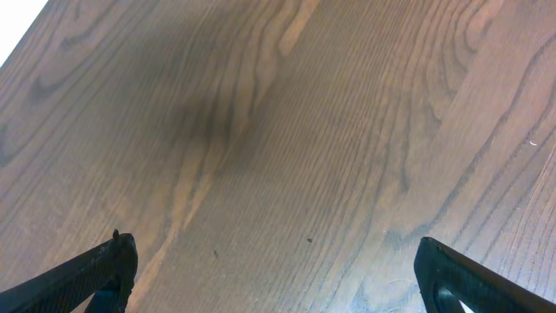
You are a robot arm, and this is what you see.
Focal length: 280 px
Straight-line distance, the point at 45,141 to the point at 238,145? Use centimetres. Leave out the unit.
25.1
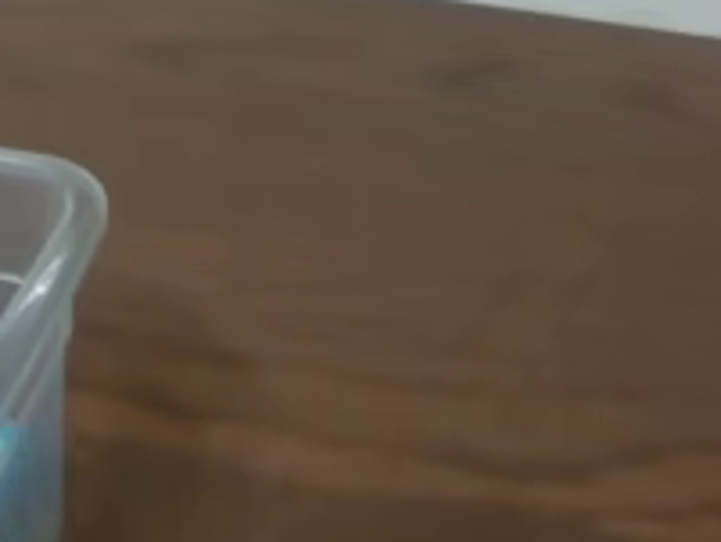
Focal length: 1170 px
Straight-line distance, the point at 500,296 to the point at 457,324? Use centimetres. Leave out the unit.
2.4
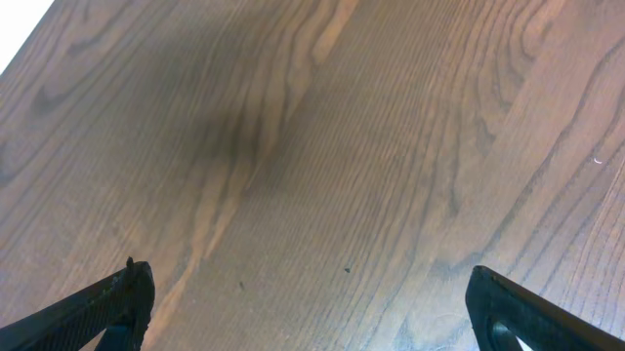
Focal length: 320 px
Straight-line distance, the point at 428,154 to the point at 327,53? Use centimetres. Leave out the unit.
14.6
